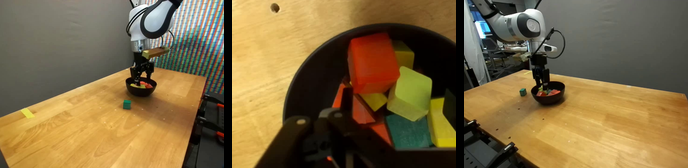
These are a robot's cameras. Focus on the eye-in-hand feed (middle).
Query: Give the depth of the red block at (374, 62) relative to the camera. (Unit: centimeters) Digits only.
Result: 16.9
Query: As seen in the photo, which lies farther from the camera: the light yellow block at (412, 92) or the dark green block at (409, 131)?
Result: dark green block
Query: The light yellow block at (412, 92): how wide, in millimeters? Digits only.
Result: 32
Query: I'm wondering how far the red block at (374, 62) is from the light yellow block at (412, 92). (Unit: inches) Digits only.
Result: 1.5
